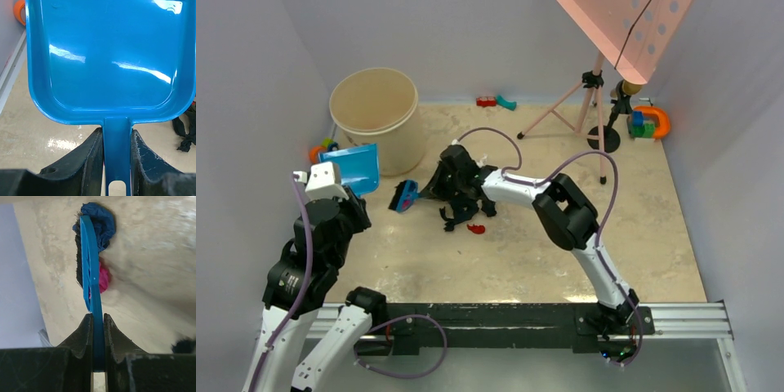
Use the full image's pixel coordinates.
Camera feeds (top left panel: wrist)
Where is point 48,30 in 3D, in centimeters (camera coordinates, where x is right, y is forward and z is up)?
(-3.5, 14.4, 4.9)

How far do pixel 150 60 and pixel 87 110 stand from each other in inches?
2.45

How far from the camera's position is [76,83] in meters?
0.147

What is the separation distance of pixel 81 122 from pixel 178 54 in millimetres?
91

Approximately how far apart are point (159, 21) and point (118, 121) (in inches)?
3.25

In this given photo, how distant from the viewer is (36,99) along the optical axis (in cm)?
13.2

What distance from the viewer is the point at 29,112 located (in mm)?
437

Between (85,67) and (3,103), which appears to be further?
(3,103)

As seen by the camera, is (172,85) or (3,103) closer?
(172,85)

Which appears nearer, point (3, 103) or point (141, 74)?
point (141, 74)

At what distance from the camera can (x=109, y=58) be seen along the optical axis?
14.5 centimetres

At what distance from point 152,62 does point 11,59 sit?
1.450ft

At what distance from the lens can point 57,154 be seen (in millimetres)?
403

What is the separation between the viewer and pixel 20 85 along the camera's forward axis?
0.459 metres

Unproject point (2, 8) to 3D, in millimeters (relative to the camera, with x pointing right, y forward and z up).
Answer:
(-212, 463, 200)

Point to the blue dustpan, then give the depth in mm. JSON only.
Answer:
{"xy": [114, 60], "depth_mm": 145}

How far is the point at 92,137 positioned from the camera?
0.121m

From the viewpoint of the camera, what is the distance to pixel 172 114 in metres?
0.129
